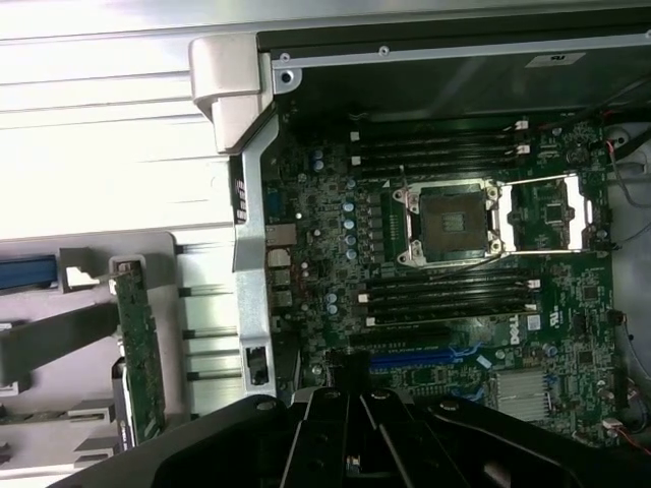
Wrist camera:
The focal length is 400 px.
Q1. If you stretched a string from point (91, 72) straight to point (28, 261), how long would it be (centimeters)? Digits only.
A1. 18.3

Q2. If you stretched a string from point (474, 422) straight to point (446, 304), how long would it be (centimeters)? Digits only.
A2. 26.7

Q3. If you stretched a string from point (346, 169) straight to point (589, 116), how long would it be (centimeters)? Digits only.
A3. 22.0

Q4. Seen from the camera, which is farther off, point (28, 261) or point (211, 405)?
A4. point (211, 405)

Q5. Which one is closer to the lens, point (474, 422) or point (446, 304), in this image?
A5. point (474, 422)

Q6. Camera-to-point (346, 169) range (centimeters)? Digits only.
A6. 34.7

